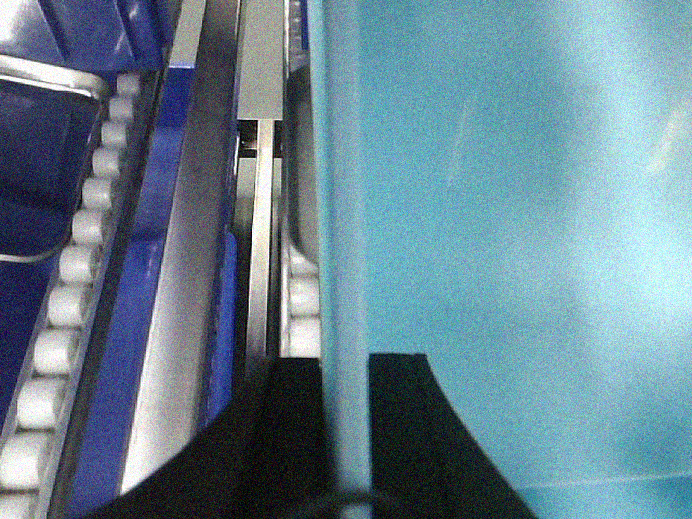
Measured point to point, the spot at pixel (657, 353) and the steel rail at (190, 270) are 27.3 cm apart.
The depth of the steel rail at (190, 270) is 36.2 cm.
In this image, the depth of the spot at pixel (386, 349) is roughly 21.9 cm.
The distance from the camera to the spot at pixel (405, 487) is 7.3 cm.
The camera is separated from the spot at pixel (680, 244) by 19.9 cm.
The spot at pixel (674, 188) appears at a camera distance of 20.4 cm.
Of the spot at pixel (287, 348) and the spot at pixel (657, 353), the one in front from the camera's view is the spot at pixel (657, 353).
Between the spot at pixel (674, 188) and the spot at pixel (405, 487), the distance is 18.5 cm.
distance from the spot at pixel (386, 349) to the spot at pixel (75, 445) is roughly 24.1 cm
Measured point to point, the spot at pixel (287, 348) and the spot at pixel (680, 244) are 26.5 cm apart.
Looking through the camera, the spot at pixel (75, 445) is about 34.5 cm away.
